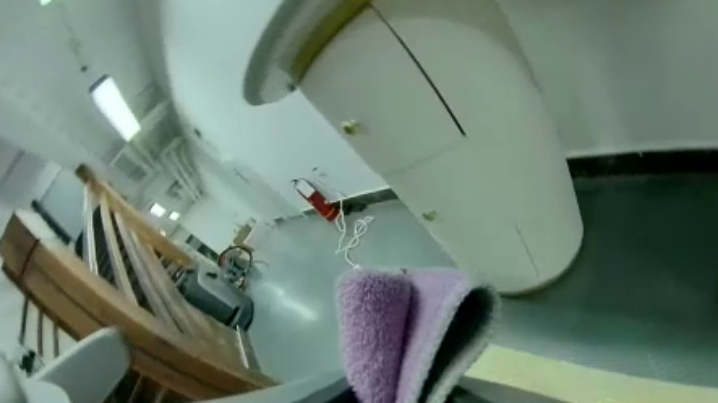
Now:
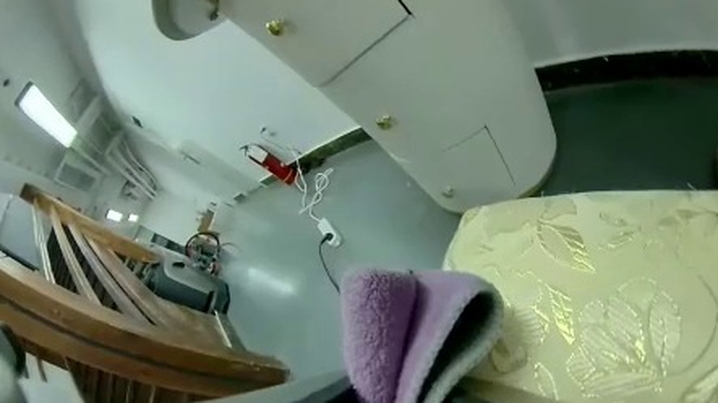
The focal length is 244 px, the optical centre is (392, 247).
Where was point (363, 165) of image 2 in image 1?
[402, 221]
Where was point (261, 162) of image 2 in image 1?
[307, 197]
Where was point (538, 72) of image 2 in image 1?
[571, 162]
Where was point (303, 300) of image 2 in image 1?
[323, 330]
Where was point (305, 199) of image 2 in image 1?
[342, 240]
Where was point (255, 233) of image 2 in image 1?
[287, 257]
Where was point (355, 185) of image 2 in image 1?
[392, 238]
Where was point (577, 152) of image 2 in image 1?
[603, 242]
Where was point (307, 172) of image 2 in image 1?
[348, 214]
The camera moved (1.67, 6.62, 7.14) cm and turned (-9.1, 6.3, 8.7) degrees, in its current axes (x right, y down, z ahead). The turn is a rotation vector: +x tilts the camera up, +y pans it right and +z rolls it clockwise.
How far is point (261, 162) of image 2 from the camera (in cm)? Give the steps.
In image 1: (307, 197)
Lens distortion: too large to triangulate
Depth by eye ≈ 171.8 cm
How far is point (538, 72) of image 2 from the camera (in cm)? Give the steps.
In image 1: (571, 162)
Lens distortion: too large to triangulate
Depth by eye ≈ 59.3 cm
